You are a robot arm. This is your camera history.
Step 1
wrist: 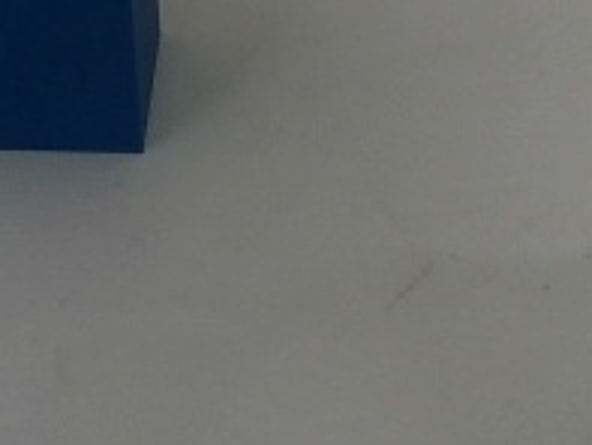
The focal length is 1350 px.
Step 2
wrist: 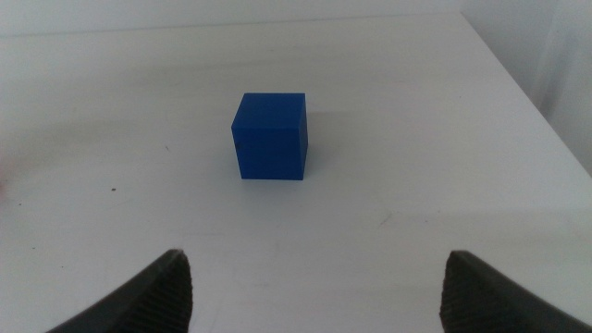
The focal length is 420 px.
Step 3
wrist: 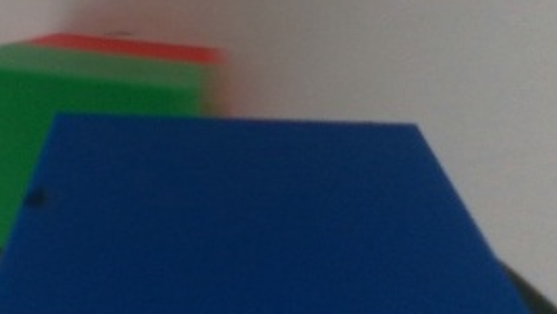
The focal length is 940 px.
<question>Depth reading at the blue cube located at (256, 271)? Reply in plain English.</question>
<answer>Somewhere near 0.102 m.</answer>
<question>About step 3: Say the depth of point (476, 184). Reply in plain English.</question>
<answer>Depth: 0.280 m.</answer>
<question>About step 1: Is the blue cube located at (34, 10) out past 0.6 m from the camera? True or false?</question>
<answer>false</answer>
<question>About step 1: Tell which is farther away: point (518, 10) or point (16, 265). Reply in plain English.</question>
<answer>Point (518, 10), I'd say.</answer>
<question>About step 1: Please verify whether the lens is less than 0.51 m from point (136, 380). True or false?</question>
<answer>true</answer>
